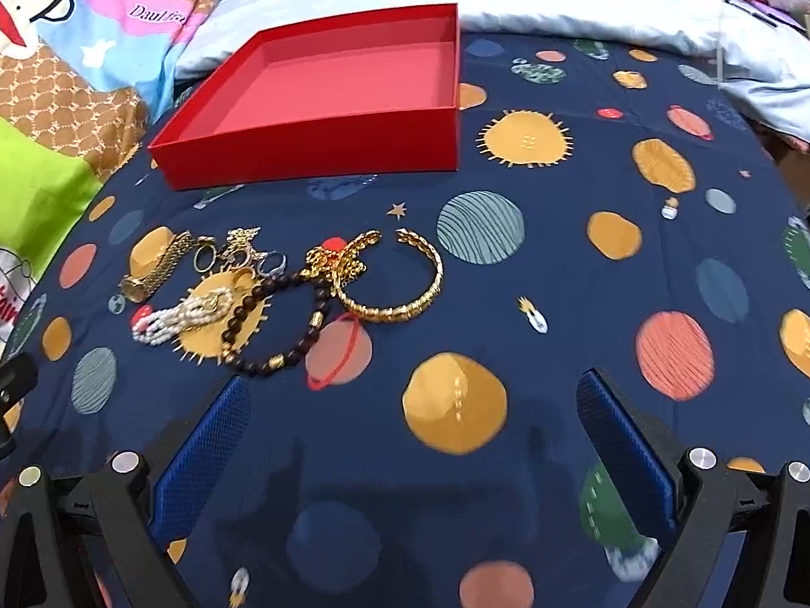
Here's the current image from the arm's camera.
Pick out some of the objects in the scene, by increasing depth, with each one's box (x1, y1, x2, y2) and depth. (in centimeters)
- ring: [330, 228, 443, 323], 20.1 cm
- white pearl bracelet: [132, 287, 234, 345], 20.1 cm
- dark beaded bracelet: [222, 272, 332, 377], 22.3 cm
- red box: [150, 5, 459, 190], 34.6 cm

